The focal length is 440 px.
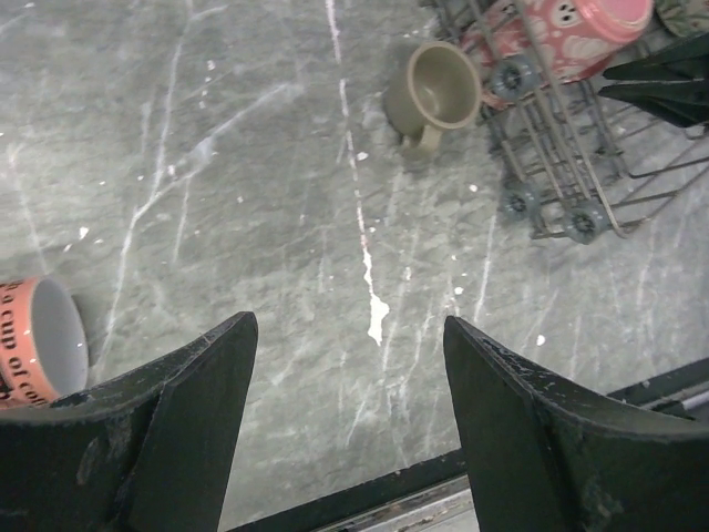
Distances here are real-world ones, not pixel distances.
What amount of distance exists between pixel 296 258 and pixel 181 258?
3.15 inches

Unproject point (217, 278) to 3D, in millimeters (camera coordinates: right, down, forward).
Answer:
(-94, 7, 300)

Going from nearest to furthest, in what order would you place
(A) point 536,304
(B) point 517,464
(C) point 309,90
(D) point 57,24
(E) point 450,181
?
(B) point 517,464
(D) point 57,24
(C) point 309,90
(E) point 450,181
(A) point 536,304

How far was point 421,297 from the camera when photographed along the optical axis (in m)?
0.36

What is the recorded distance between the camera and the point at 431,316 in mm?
367

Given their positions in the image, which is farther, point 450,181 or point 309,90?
point 450,181

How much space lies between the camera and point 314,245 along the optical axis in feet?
1.08

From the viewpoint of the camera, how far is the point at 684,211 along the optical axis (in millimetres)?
523

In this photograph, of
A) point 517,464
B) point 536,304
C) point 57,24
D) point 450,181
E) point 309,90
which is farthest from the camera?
point 536,304

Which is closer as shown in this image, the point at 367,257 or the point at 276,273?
the point at 276,273

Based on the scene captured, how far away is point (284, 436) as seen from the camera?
12.24 inches

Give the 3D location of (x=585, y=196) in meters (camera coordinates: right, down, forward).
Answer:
(0.181, -0.056, 0.336)

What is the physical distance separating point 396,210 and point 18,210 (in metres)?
0.26

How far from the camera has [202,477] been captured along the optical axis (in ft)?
0.35

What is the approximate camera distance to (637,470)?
5.6cm

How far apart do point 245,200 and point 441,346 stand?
0.20m

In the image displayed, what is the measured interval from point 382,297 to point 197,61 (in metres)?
0.22

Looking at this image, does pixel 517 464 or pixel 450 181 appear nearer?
pixel 517 464

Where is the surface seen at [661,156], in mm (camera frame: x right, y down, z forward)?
(365, -133, 508)

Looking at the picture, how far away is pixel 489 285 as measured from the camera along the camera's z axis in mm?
393

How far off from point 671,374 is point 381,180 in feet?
1.38

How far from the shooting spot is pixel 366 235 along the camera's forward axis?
1.138 ft

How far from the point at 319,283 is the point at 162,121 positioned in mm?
156
